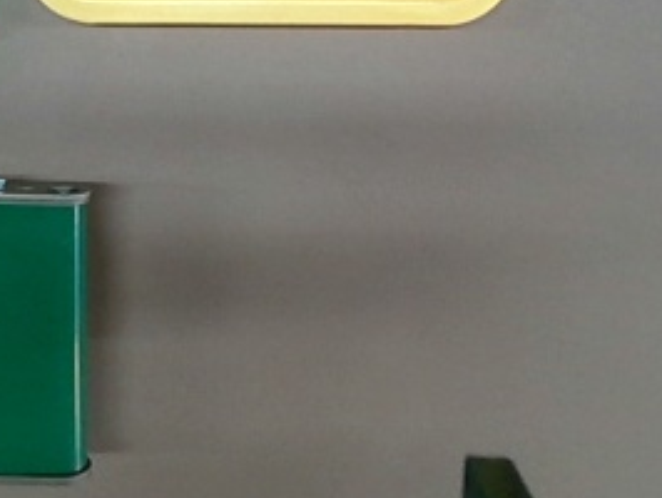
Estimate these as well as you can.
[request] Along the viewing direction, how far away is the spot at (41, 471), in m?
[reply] 0.52
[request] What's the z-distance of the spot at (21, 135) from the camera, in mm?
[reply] 535
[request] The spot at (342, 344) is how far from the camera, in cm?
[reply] 59
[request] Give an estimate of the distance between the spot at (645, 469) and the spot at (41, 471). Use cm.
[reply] 36
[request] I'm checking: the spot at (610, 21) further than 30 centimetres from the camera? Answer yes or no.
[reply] Yes
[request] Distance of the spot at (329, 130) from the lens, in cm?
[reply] 55
